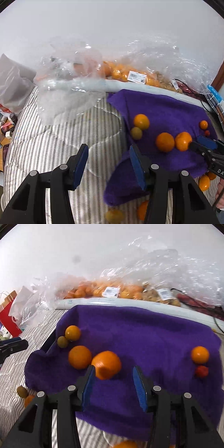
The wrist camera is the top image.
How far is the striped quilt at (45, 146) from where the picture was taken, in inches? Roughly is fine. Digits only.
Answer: 6
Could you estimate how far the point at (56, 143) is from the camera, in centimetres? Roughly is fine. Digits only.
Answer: 17
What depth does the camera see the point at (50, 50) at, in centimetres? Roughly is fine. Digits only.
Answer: 30
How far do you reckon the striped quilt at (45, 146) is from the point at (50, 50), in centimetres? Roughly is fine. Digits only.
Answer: 34
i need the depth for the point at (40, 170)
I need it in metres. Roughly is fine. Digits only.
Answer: 0.13
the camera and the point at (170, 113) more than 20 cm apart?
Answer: yes
